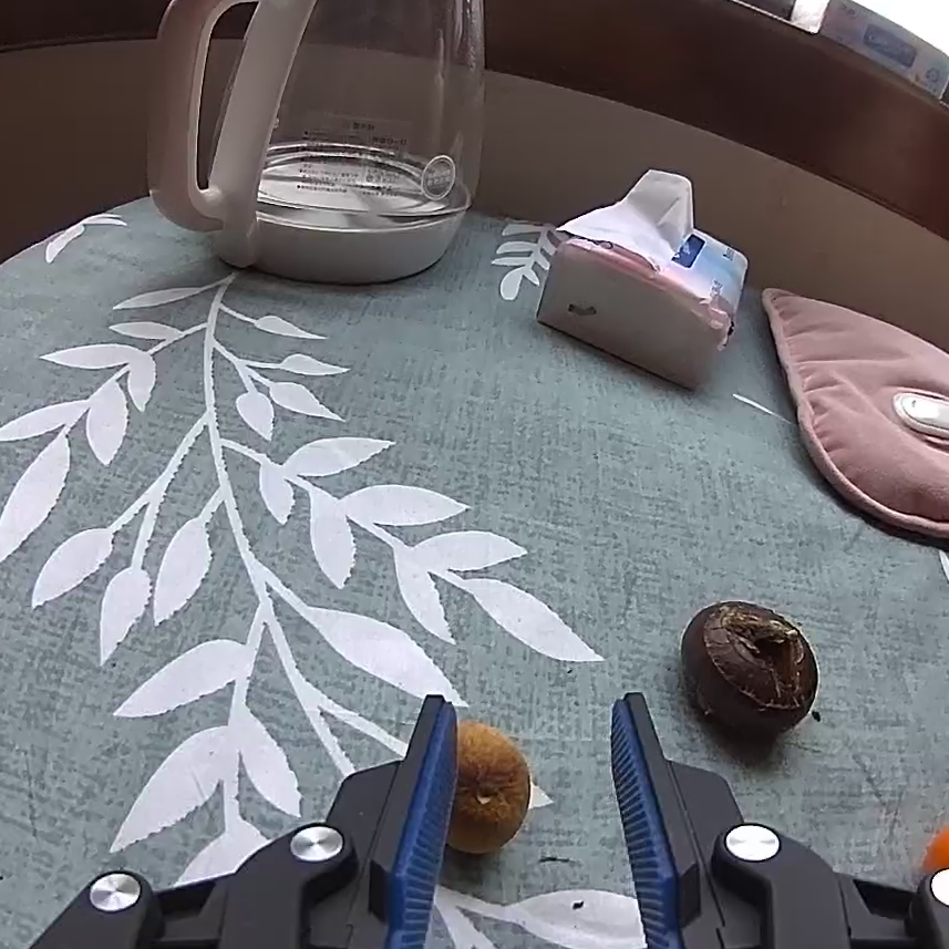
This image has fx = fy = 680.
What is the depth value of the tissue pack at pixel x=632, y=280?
307 millimeters.
